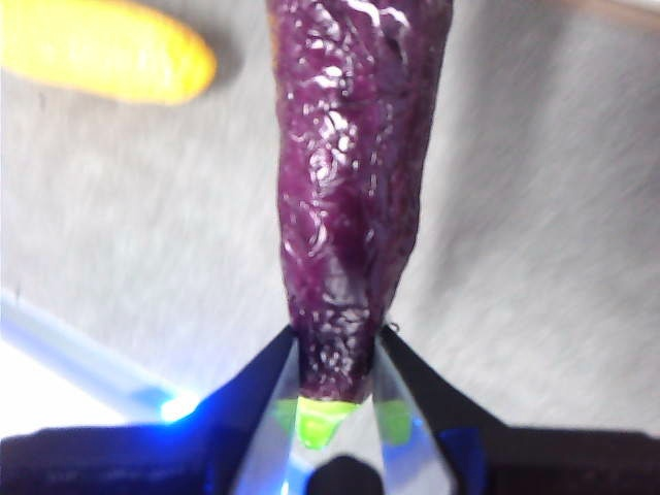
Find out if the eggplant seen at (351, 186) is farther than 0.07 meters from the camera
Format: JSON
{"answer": true}

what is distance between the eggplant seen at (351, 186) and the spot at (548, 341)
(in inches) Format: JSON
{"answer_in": 5.9}

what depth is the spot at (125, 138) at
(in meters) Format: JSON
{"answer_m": 0.259}

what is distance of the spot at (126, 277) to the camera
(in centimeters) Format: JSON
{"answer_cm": 26.3}

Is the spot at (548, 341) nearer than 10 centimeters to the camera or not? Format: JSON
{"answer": false}

